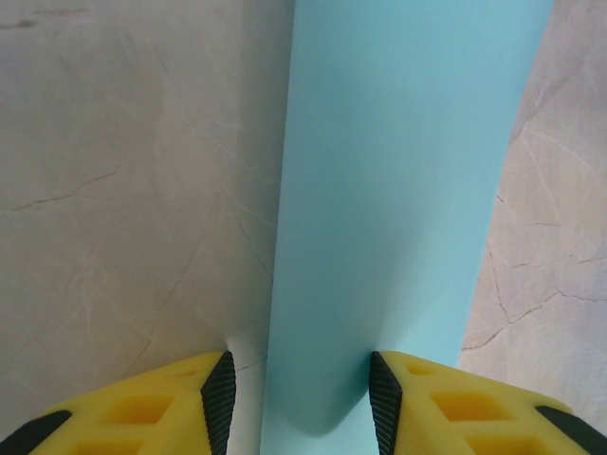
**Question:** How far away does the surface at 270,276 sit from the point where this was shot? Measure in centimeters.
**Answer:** About 9 cm

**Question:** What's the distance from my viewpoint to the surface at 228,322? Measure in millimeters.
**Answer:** About 90 mm

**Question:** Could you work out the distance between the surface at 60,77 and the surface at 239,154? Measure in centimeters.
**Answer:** About 3 cm

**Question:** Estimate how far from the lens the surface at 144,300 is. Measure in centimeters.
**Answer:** About 8 cm

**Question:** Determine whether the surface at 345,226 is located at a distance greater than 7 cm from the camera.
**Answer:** Yes

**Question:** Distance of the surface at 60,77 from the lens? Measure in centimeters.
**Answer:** About 6 cm

